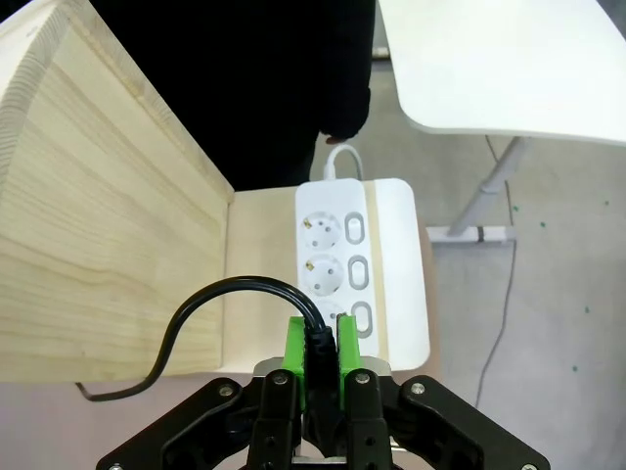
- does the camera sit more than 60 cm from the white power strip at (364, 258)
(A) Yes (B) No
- (B)
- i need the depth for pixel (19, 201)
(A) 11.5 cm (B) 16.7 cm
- (A)
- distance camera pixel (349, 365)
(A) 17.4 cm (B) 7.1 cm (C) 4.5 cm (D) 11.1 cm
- (D)
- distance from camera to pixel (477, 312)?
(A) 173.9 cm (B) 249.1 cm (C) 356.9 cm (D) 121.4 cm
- (D)
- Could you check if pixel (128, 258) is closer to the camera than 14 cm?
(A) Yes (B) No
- (B)
